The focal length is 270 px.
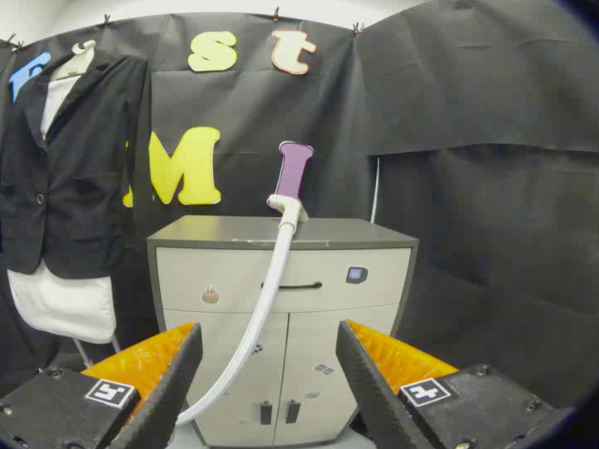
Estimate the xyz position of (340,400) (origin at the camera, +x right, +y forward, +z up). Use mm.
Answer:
(136, 603, -580)

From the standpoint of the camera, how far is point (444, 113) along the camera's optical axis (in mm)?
654

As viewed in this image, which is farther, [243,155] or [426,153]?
[243,155]

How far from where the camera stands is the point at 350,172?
1.010 meters

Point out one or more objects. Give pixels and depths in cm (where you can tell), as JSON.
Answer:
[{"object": "dark blazer", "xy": [66, 168], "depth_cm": 40.2}, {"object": "dark handle", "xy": [292, 285], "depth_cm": 49.4}, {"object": "white shirt", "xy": [66, 305], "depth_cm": 41.5}, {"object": "grey cabinet", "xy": [232, 233]}]

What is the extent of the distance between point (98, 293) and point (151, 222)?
238 millimetres

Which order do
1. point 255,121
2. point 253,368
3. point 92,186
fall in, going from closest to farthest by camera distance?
point 92,186 < point 253,368 < point 255,121

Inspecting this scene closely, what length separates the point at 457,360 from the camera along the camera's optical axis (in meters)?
0.636

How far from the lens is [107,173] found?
44.8cm

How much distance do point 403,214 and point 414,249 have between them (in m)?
0.404

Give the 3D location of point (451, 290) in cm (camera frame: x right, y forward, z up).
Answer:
(47.6, 71.1, -23.3)

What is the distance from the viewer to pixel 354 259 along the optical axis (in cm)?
50.9

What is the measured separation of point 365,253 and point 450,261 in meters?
0.403

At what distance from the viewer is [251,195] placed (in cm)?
96.7

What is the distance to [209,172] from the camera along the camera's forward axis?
89.4 centimetres

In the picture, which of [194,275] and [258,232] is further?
[258,232]

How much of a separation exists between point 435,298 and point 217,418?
79.7cm

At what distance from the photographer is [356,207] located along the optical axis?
1.036 meters
